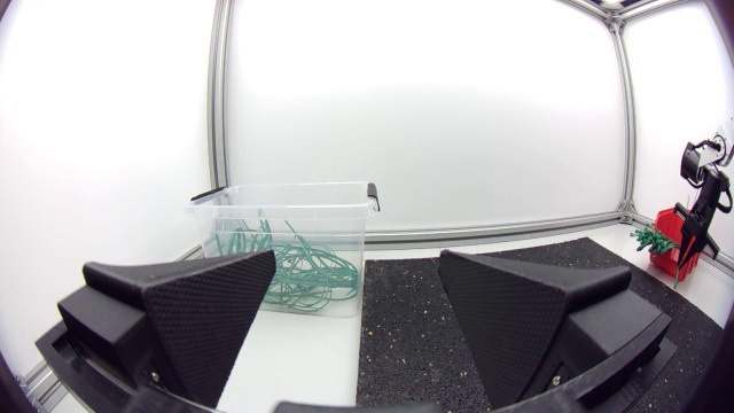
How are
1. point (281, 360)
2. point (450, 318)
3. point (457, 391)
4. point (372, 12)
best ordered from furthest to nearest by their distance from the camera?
point (372, 12) → point (450, 318) → point (281, 360) → point (457, 391)

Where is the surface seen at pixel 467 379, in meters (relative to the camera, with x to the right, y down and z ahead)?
(0.118, 0.204, 0.201)

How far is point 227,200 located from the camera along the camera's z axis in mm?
440

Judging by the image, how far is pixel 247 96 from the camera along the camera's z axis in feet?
2.003

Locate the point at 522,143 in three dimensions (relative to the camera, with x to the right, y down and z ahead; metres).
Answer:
(0.447, -0.116, 0.591)

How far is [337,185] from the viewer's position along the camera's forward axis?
44.8 cm

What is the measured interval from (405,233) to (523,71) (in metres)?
0.553

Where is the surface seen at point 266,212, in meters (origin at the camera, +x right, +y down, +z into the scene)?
(-0.114, 0.033, 0.316)

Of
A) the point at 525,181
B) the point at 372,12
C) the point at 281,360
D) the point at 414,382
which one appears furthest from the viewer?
the point at 525,181

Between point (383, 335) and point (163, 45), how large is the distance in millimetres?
668

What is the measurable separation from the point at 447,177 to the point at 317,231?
1.357ft

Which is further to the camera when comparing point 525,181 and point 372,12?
point 525,181

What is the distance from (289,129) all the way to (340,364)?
20.76 inches

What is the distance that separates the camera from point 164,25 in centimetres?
36.1

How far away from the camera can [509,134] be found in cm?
59.1

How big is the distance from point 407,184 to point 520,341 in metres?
0.593

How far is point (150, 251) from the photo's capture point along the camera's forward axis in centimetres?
38.0

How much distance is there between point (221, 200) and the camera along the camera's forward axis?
0.422m

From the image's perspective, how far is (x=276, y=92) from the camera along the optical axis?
0.605 meters

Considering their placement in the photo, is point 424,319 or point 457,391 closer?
point 457,391

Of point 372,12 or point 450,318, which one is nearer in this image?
point 450,318

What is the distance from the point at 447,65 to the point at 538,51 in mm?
316

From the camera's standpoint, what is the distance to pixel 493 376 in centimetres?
4.8
